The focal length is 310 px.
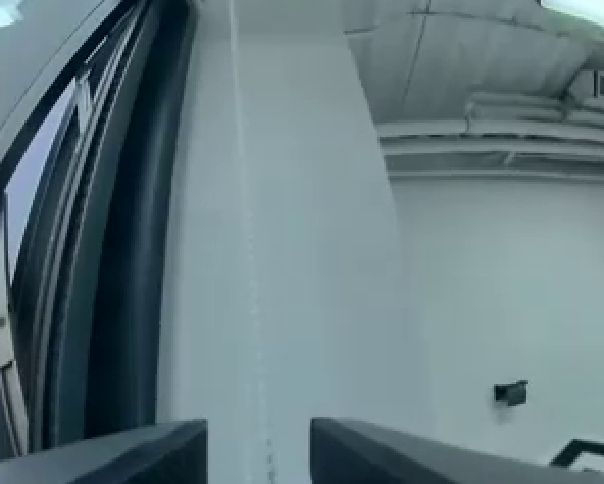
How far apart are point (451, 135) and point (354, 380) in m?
2.088

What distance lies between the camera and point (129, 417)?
19.0 cm

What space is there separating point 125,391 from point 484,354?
79.24 inches

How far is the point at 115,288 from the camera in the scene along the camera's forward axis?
231mm

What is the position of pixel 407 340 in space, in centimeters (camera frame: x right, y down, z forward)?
(8.9, 8.0, 24.5)

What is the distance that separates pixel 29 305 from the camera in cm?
21.5

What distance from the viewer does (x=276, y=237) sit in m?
0.287

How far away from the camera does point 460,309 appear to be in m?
1.802

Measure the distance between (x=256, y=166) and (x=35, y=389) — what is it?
28.5 centimetres

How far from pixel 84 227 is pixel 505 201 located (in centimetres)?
259.1

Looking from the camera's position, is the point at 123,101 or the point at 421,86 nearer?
the point at 123,101

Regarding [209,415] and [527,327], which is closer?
[209,415]

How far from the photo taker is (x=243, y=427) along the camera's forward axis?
21.9 centimetres

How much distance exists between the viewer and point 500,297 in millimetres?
1838

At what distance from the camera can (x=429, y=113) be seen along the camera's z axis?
2037 mm

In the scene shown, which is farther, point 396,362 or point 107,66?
point 107,66

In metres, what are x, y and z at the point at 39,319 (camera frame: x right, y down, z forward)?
(-0.200, 0.057, 0.180)
